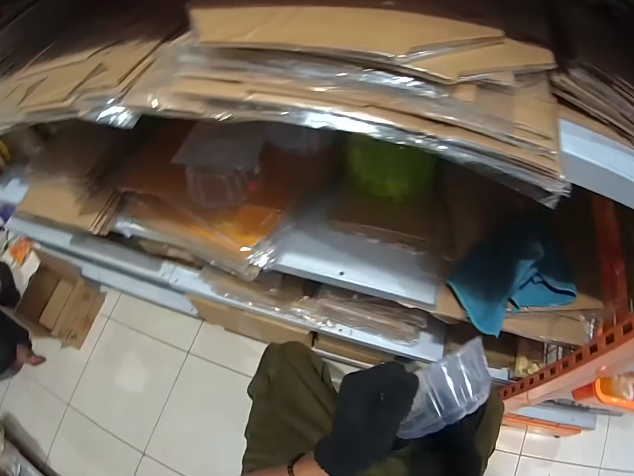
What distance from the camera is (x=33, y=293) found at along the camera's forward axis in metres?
1.217

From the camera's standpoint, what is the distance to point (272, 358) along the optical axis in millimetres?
707

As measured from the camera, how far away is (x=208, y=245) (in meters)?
0.593

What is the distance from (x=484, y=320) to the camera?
0.447 m

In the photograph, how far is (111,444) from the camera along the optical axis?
3.227 ft

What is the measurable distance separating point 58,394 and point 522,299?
1567 millimetres

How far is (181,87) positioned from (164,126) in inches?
18.45

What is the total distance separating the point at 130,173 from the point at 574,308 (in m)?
0.829

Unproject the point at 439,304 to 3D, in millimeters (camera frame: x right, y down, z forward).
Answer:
(177, 90, 493)

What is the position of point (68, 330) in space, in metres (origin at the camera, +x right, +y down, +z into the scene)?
(-0.917, 0.330, 1.095)

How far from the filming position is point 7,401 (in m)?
1.546

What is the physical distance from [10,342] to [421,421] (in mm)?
1657

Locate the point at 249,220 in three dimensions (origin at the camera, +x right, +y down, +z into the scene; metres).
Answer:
(-0.106, -0.028, 0.571)

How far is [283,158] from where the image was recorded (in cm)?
61.3

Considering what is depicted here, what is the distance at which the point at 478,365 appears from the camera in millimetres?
310

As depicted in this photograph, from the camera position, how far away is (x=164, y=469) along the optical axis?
952 millimetres
